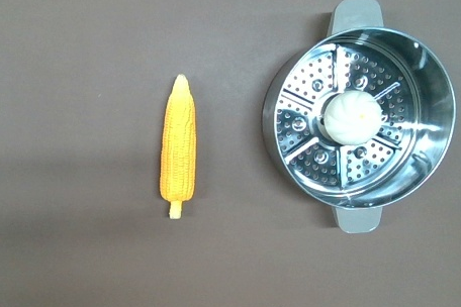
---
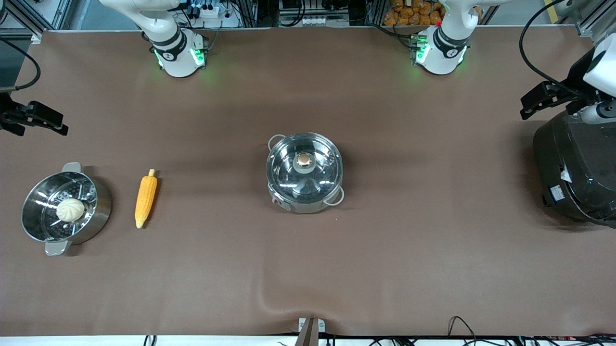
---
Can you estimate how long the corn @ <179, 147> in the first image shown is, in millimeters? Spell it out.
Two hundred six millimetres.

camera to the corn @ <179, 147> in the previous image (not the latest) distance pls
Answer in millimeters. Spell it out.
Five hundred forty-six millimetres.

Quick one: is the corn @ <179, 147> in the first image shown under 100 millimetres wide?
Yes.

